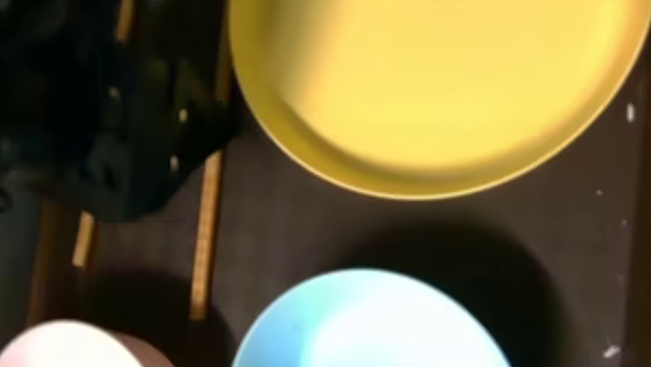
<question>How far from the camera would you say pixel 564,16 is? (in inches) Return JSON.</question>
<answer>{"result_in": 12.1}</answer>
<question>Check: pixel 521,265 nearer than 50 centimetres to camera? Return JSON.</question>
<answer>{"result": true}</answer>
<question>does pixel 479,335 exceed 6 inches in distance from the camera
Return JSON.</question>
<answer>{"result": true}</answer>
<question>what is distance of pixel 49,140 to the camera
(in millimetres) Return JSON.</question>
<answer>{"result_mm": 245}</answer>
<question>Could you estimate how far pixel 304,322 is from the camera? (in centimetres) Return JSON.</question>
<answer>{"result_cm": 31.6}</answer>
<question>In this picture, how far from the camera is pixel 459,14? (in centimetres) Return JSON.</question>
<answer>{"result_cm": 32.4}</answer>
